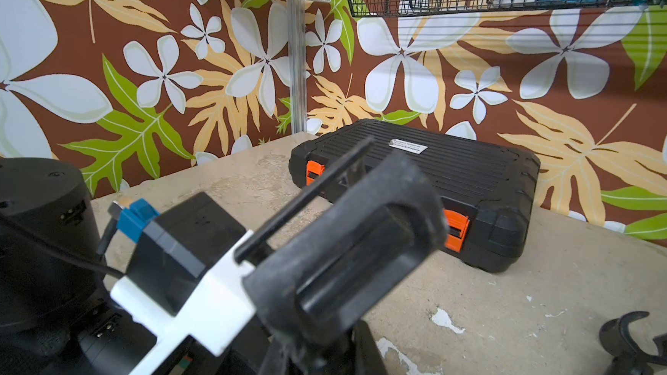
1. The blue plug — left of the gripper or not?
A) Yes
B) No
A)
2. Quick one: fingertip distance to the black case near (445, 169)?
A) 30 inches
B) 14 inches
B)
